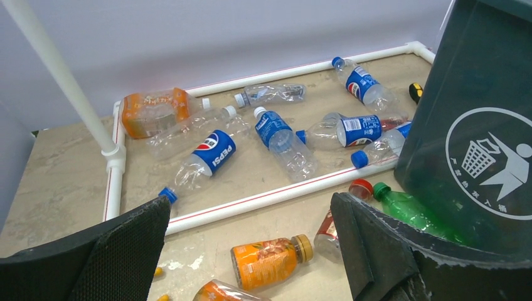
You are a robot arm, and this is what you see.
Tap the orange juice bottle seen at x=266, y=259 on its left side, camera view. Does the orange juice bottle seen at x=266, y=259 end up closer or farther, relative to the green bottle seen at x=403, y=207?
Closer.
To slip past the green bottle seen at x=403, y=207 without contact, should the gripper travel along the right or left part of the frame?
Left.
